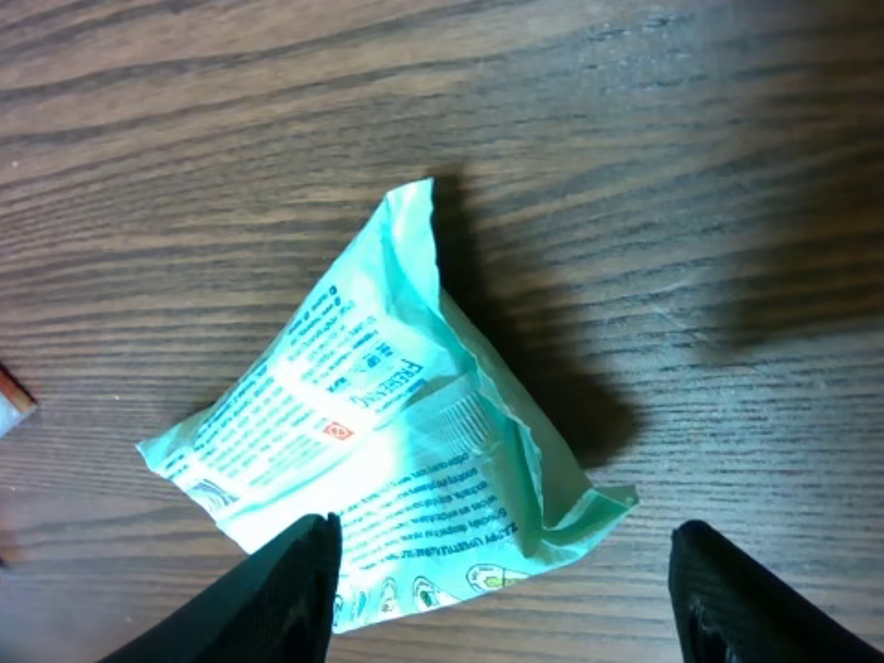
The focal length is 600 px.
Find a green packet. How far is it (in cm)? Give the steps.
Location: (380, 426)
Edge pixels: (289, 324), (539, 572)
Size in pixels = √((539 - 289)² + (572 - 324)²) = 352 px
Real size ≈ 6.9 cm
Distance = focal length · real size / size in pixels = 600 · 6.9 / 352 = 11.8 cm
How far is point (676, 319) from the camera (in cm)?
10.8
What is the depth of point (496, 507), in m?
0.11
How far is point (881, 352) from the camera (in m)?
0.10
